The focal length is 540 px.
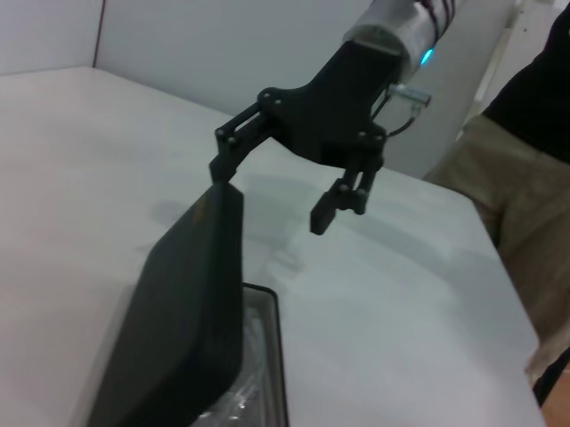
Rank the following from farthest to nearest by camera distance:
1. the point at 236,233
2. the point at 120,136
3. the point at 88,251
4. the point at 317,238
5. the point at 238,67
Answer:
the point at 238,67, the point at 120,136, the point at 317,238, the point at 88,251, the point at 236,233

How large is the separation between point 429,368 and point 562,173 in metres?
0.679

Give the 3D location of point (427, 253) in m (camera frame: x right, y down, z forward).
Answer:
(0.140, 0.036, 0.516)

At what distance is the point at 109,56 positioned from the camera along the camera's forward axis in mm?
813

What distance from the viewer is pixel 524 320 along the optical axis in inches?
17.38

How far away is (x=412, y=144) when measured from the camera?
1.428 meters

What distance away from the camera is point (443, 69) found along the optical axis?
139.4 centimetres

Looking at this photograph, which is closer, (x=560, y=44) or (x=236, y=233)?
(x=236, y=233)

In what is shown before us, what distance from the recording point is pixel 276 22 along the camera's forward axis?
772mm

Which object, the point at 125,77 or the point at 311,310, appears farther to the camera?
the point at 125,77

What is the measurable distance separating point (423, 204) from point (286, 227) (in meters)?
0.261

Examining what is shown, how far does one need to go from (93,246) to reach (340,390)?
0.585 feet

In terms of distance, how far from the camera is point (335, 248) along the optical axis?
1.518 ft

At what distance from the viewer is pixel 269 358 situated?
0.296 metres

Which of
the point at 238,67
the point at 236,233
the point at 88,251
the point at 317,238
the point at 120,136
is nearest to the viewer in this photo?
the point at 236,233

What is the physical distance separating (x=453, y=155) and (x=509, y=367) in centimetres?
73.0

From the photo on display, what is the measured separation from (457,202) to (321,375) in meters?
0.489

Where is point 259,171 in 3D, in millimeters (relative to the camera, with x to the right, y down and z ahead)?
(-22, -50, 598)

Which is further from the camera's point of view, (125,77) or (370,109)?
(125,77)

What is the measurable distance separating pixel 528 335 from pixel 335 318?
0.168 metres

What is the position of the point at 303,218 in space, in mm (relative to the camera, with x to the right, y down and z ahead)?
(22, 2, 504)

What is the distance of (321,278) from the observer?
0.402 m

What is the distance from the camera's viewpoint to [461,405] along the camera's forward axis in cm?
31.0
